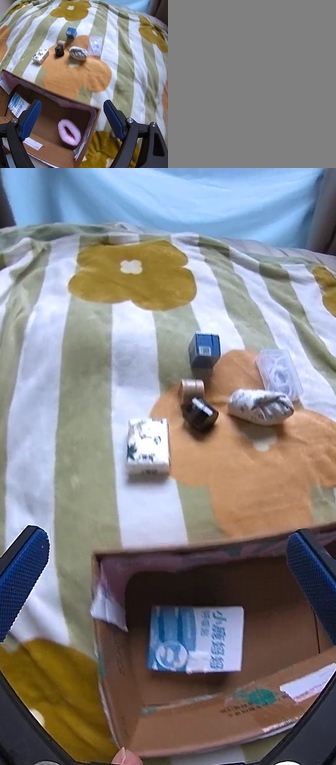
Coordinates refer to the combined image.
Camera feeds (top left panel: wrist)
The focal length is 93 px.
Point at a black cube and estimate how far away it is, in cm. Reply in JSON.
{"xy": [59, 51], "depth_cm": 34.9}
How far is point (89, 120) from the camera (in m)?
0.249
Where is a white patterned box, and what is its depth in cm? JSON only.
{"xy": [40, 55], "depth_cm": 35.1}
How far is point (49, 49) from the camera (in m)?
0.394
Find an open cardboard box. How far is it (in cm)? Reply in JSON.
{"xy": [51, 130], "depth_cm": 25.8}
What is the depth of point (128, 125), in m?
0.065
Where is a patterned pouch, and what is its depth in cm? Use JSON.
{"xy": [78, 52], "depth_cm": 31.3}
